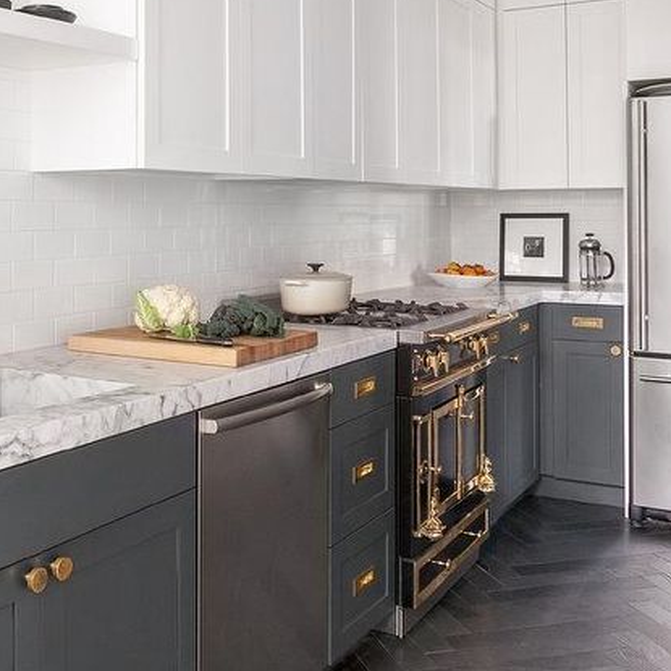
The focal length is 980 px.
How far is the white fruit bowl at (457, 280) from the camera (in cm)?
471.5
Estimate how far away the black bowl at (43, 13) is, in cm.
231.1
